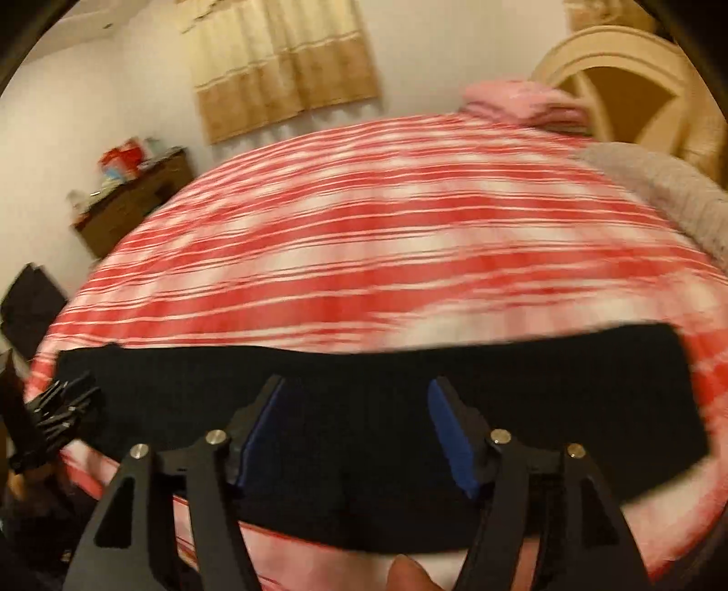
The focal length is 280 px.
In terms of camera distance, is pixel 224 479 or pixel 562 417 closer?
pixel 224 479

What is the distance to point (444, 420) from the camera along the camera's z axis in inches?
3.52

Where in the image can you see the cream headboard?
(628, 68)

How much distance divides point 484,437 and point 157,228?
0.935 metres

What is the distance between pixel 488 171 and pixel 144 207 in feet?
7.826

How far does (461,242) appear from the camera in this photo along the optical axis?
319 millimetres

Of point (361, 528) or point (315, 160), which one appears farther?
point (315, 160)

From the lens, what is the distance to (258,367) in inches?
9.47

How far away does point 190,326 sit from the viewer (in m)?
0.323

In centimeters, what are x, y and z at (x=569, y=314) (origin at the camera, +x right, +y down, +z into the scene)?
(18.2, 0.4, 18.5)

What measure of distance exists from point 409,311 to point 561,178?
0.494 metres

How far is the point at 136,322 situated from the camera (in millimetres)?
368

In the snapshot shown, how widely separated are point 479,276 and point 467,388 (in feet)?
0.434

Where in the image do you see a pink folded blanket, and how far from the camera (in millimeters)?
(523,102), 678 millimeters

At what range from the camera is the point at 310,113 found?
6.132ft

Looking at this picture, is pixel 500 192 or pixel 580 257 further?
pixel 500 192

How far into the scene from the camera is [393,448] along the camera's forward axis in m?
0.163

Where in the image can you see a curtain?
[281,63]

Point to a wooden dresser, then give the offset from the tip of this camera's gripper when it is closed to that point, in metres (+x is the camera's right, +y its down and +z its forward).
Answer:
(137, 199), offset (-1.717, -0.910, 1.452)

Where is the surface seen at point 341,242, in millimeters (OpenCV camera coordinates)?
(-18, -92, 373)

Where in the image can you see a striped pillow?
(659, 187)

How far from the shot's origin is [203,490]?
0.049 metres
